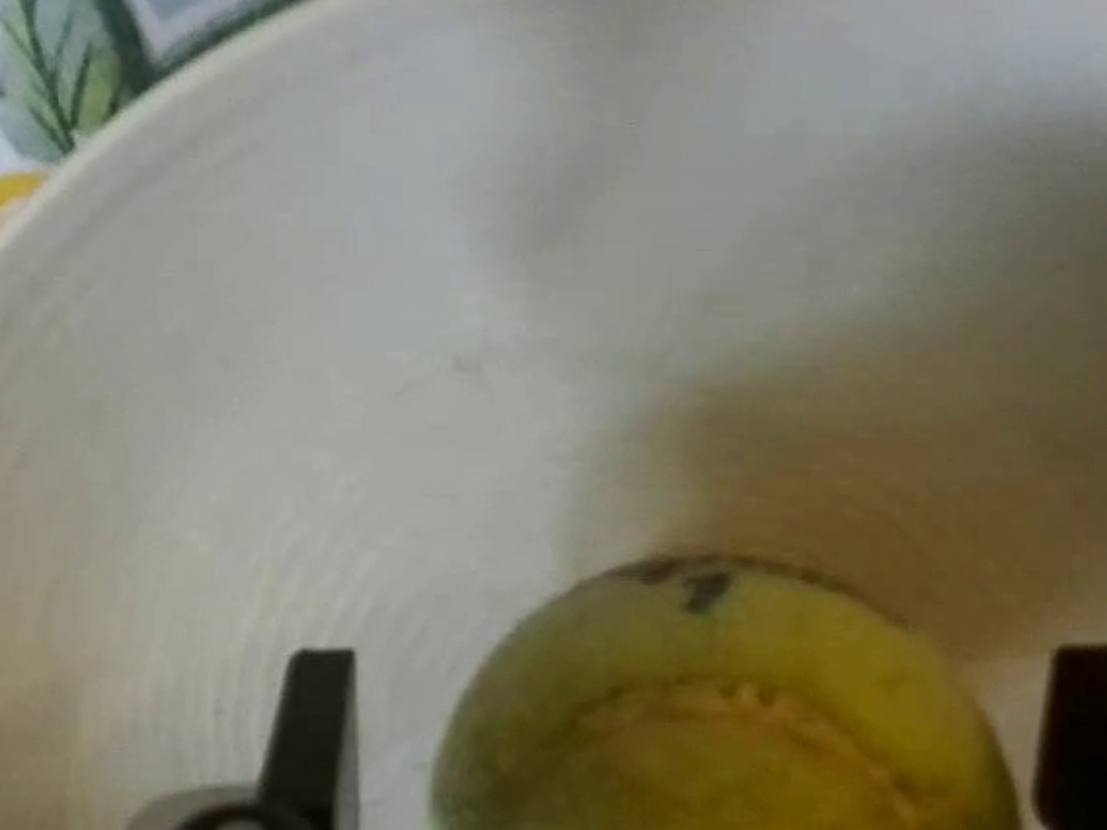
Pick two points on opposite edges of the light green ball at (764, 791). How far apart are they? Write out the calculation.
Physical span ≈ 5.9 cm
Opposite edges: (431, 800), (1013, 786)
Apparent span = √((1013 − 431)² + (800 − 786)²) = 582 px
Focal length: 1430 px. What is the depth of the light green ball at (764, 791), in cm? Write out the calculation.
Distance from the camera = focal length × physical span ÷ apparent span = 1430 × 5.9 ÷ 582 = 14.5 cm
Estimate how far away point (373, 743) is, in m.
0.198
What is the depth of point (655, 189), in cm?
15.7
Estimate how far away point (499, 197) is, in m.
0.158
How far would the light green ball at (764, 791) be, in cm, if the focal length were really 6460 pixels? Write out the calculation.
Distance from the camera = focal length × physical span ÷ apparent span = 6460 × 5.9 ÷ 582 = 65.5 cm
